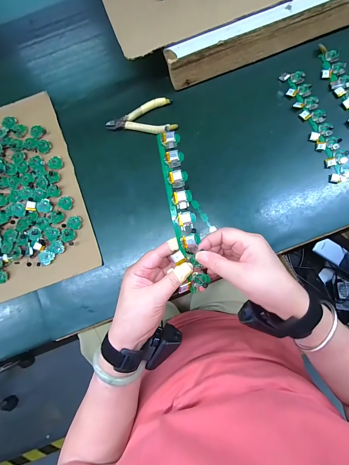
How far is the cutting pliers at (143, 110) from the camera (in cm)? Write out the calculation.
Edges: (107, 122), (167, 105)
Real size parallel to the image plane ~ 11.3 cm
Apparent size = sqrt((167 - 107)**2 + (122 - 105)**2) = 62 px
Focal length ~ 220 px
Depth = focal length * real size / apparent size = 220 * 11.3 / 62 = 40.1 cm
